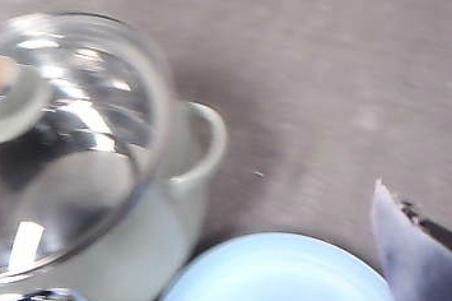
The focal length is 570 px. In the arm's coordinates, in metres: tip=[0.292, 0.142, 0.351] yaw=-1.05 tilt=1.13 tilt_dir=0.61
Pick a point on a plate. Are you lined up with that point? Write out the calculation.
Plate: at (259, 290)
Where the gripper would land if it went straight down: below the picture
Offset right in the picture ≈ 0.007 m
Offset up in the picture ≈ 0.126 m
Picture right, in the arm's axes = (cos(yaw), sin(yaw)) = (cos(-1.05), sin(-1.05)) = (0.498, -0.867)
Picture up, in the arm's axes = (-sin(yaw), cos(yaw)) = (0.867, 0.498)
Move = offset right * picture right + offset up * picture up = 0.007 * (0.498, -0.867) + 0.126 * (0.867, 0.498) = (0.113, 0.057) m
Goal = tip + move = (0.292, 0.142) + (0.113, 0.057) = (0.405, 0.199) m
Distance to move = sqrt(0.113^2 + 0.057^2) = 0.127 m
Lined up (within 0.02 m)? 0.127 >= 0.02, so no
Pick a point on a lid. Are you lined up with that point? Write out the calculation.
Lid: at (32, 89)
Where the gripper would land if it went straight down: below the picture
Offset right in the picture ≈ -0.130 m
Offset up in the picture ≈ 0.203 m
Picture right, in the arm's axes = (cos(yaw), sin(yaw)) = (cos(-1.05), sin(-1.05)) = (0.498, -0.867)
Picture up, in the arm's axes = (-sin(yaw), cos(yaw)) = (0.867, 0.498)
Move = offset right * picture right + offset up * picture up = -0.130 * (0.498, -0.867) + 0.203 * (0.867, 0.498) = (0.111, 0.214) m
Goal = tip + move = (0.292, 0.142) + (0.111, 0.214) = (0.403, 0.356) m
Distance to move = sqrt(0.111^2 + 0.214^2) = 0.241 m
Lined up (within 0.02 m)? 0.241 >= 0.02, so no
